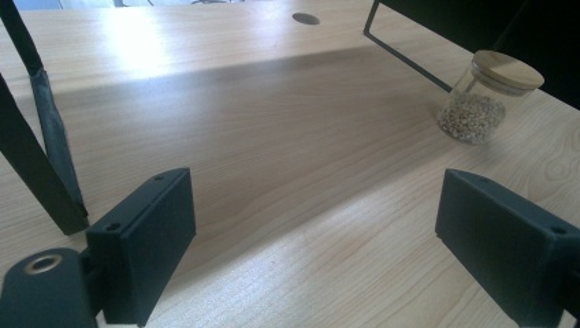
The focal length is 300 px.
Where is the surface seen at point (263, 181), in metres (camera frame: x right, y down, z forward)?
(-0.021, 0.013, 0.231)

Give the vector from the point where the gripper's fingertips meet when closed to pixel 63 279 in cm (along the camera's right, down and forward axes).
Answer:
(-5.1, 1.4, -5.9)

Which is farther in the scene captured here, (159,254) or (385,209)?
(385,209)

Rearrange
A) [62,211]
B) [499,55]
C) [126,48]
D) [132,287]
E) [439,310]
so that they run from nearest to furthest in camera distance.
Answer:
[132,287]
[62,211]
[439,310]
[499,55]
[126,48]

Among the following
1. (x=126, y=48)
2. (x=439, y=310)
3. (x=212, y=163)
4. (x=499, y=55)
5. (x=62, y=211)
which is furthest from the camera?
(x=126, y=48)

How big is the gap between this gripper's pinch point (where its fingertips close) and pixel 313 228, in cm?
10.4

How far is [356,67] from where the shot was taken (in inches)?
15.65

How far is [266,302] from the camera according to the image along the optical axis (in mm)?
169

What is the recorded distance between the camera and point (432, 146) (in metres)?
0.306

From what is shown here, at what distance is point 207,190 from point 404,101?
0.262 m

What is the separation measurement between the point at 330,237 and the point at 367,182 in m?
0.067

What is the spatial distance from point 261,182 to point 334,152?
0.256ft

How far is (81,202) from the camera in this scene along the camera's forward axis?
0.601 ft

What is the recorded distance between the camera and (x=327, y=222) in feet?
0.709

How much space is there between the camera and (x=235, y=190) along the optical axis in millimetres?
219

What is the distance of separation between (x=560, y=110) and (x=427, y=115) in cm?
23.8

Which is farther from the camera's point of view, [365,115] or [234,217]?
[365,115]

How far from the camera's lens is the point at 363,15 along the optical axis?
55.8 cm

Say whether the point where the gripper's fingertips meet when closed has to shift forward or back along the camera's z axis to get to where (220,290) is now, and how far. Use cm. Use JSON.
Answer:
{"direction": "forward", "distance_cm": 5.6}

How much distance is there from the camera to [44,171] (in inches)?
5.23

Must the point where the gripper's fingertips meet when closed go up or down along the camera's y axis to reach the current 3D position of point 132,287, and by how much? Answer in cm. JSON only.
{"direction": "down", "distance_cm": 2.0}

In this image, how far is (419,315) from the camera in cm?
18.4

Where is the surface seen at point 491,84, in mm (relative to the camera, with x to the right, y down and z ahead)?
(188, -75, 275)

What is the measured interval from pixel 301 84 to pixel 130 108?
179mm

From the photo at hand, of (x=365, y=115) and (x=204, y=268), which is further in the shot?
(x=365, y=115)

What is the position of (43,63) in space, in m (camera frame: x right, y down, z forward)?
(-0.225, -0.092, 0.269)

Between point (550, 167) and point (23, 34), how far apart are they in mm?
524
